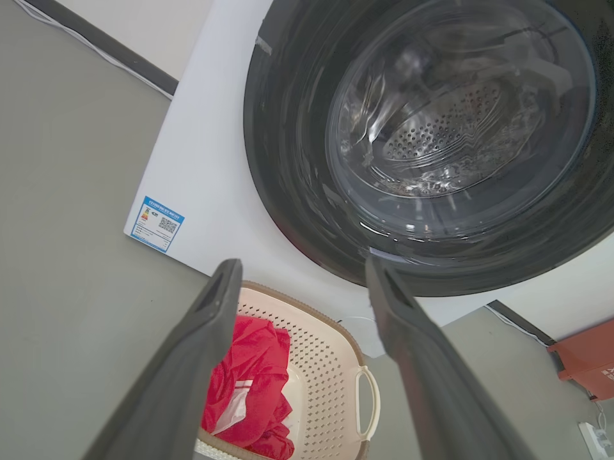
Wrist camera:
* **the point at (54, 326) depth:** 42.7 centimeters.
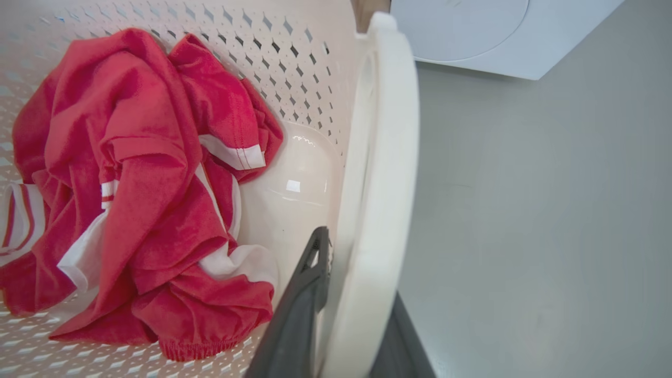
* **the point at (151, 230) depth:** 15.0 centimeters.
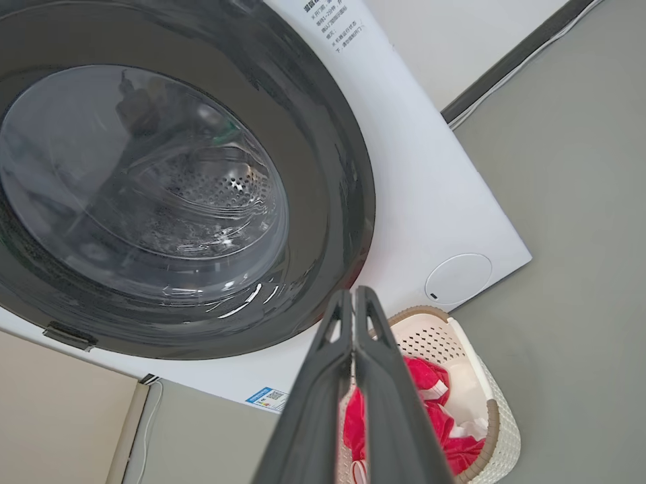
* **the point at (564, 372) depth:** 40.3 centimeters.
